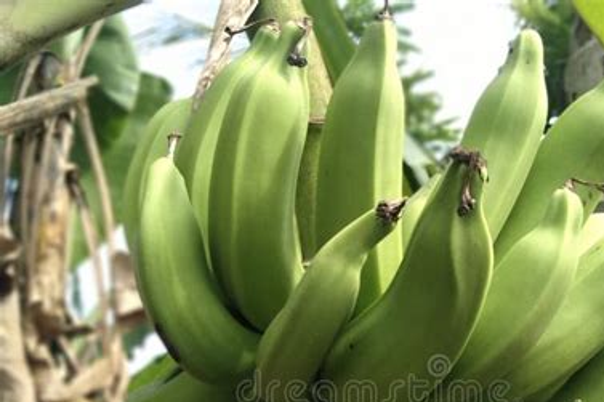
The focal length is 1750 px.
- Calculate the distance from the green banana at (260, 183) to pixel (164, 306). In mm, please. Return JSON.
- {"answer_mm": 73}
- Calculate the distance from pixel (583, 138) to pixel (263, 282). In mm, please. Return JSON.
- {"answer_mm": 177}
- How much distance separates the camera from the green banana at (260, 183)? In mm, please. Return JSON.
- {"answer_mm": 822}
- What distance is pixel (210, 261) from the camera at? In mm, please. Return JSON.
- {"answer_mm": 852}
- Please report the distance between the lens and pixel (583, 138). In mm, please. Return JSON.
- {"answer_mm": 870}
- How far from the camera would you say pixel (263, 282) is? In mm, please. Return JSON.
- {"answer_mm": 833}
